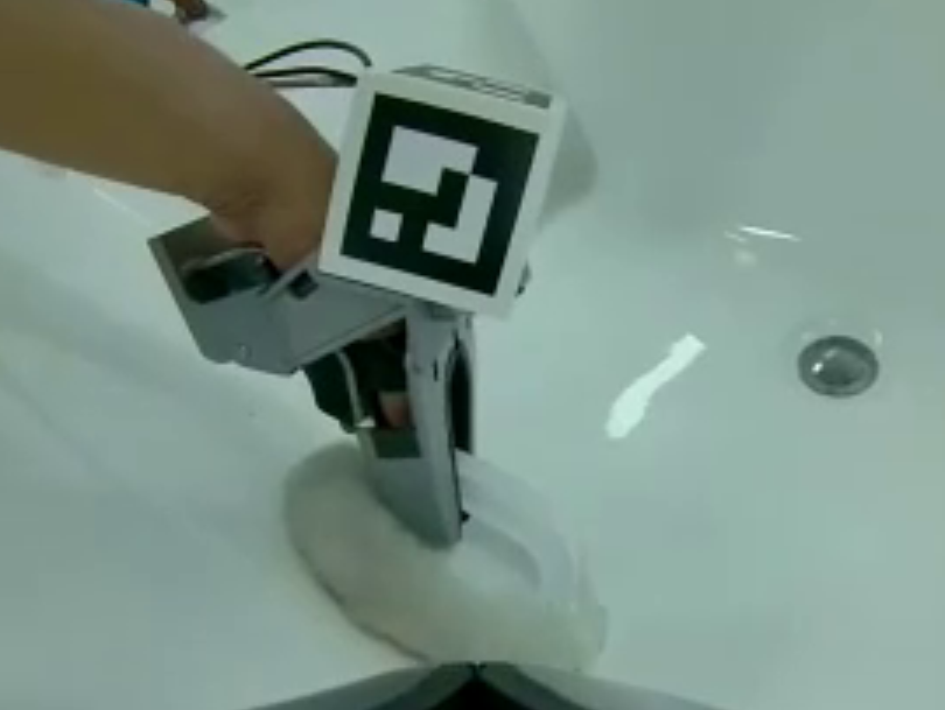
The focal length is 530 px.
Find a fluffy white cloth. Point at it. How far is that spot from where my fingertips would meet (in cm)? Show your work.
Where the fingertips would meet: at (457, 651), depth ≈ 10.7 cm
Fluffy white cloth: at (505, 596), depth ≈ 24.2 cm
Forward = object depth - fingertip depth = 24.2 - 10.7 = 13.5 cm
Right of the fingertips ≈ 1.4 cm
Down from the fingertips ≈ 3.9 cm
Straight-line distance = √(forward² + right² + down²) = √(13.5² + 1.4² + 3.9²) = 14.1 cm
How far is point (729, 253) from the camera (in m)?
0.521
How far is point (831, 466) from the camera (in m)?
0.346
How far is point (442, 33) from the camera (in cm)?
65.2
